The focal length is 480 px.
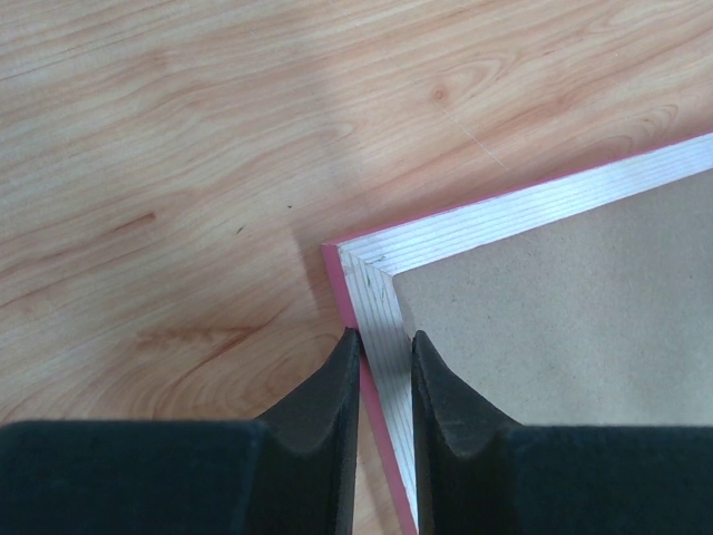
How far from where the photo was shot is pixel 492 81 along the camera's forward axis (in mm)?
172

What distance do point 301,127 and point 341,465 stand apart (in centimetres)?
10.8

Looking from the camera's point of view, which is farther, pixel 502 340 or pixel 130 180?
pixel 502 340

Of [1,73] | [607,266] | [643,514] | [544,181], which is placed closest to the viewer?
[643,514]

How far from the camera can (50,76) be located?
0.429ft

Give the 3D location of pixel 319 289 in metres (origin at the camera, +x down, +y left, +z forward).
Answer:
(0.007, 0.012, 0.156)

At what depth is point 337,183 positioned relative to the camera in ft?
0.511

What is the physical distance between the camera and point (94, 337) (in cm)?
13.7

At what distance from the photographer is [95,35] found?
0.133m

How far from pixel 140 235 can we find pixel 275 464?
112mm

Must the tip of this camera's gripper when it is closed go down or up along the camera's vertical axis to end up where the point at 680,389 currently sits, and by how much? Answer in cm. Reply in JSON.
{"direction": "down", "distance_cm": 3.3}

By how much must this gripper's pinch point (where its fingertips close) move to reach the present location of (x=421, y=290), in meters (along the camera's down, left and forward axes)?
(-0.012, -0.012, 0.012)

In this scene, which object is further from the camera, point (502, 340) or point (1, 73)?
point (502, 340)

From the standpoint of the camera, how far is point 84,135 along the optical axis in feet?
0.439

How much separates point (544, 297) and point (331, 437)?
0.427 ft

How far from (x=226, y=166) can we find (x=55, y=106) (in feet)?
0.147

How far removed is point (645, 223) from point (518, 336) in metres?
0.074

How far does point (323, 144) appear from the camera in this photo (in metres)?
0.154

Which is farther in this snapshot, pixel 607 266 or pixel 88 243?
pixel 607 266

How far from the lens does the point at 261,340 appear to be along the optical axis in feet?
0.496

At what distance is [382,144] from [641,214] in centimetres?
11.2

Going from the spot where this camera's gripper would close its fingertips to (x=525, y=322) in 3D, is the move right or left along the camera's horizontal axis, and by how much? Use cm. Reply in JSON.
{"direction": "right", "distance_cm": 5.2}

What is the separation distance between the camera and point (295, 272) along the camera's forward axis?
0.503 ft

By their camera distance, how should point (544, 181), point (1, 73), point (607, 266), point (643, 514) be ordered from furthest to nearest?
point (607, 266)
point (544, 181)
point (1, 73)
point (643, 514)

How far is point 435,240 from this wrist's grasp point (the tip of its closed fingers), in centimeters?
3.2

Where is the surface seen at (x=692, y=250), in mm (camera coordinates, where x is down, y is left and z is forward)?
(-7, -145, 196)

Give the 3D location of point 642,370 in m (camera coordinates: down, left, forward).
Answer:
(0.043, -0.118, 0.190)
